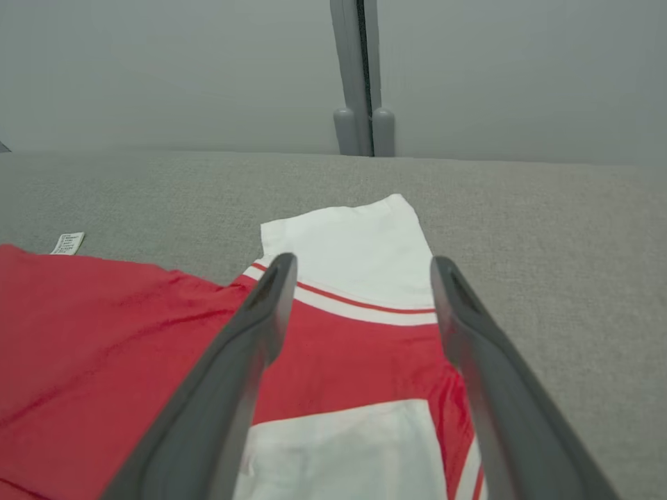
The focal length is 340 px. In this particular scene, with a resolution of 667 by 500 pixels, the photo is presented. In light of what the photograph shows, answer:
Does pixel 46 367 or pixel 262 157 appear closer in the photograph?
pixel 46 367

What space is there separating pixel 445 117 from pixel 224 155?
1.195ft

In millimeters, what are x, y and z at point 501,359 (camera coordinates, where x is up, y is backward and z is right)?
(-24, -70, 36)

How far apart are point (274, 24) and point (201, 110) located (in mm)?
243

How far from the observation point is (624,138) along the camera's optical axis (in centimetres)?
49.3

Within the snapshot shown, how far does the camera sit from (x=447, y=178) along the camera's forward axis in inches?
12.34

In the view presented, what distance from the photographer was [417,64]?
489 mm

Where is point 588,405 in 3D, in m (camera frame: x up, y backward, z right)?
(-0.093, -0.184, 0.150)

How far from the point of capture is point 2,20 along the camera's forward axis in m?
0.59

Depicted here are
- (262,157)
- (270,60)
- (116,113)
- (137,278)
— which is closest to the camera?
(137,278)

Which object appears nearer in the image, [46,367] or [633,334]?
[633,334]

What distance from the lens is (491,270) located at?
243 millimetres

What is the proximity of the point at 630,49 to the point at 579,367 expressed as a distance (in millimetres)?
457

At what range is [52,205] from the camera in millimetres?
376

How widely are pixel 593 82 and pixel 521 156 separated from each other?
15.6cm

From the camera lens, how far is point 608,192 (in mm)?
275

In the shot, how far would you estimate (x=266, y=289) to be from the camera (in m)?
0.10

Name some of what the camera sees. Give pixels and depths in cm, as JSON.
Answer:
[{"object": "post", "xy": [363, 132], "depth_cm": 62.3}]
